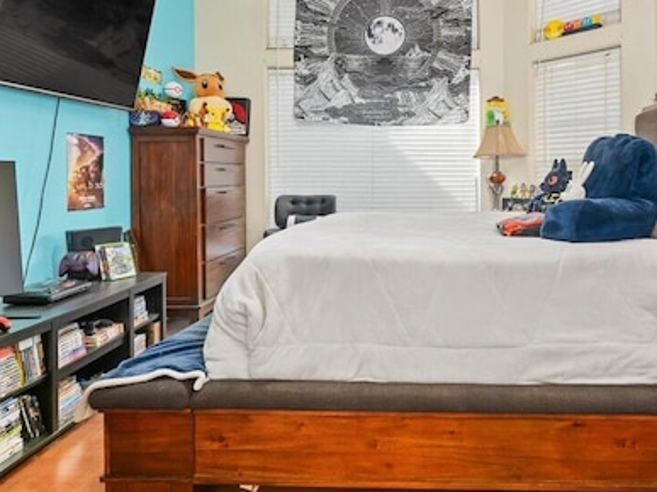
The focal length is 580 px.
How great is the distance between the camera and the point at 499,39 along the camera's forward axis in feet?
14.9

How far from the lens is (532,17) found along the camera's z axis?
424cm

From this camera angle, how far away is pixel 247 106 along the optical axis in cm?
471

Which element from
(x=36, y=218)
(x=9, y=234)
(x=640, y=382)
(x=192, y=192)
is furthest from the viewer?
(x=192, y=192)

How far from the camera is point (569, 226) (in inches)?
66.7

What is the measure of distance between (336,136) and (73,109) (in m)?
2.15

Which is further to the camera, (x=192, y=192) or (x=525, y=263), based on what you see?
(x=192, y=192)

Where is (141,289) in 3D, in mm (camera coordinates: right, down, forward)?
(-905, 209, 3022)

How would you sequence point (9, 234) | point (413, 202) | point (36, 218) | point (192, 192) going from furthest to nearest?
point (413, 202) → point (192, 192) → point (36, 218) → point (9, 234)

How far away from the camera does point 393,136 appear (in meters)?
4.76

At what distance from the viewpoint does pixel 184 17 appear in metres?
4.58

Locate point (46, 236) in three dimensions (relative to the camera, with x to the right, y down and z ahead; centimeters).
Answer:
(-134, -5, 300)

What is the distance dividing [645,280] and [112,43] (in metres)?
2.93

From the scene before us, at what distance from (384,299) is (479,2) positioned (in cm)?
381

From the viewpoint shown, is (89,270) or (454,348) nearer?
(454,348)

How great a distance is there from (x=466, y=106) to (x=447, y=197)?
2.53ft

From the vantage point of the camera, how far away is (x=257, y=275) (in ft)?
5.41

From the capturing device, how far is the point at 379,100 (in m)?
4.71

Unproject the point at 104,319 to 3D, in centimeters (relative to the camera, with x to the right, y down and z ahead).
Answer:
(-103, 34, 288)

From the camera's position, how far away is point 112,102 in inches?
133

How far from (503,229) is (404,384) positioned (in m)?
0.80

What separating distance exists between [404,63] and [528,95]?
3.42 feet
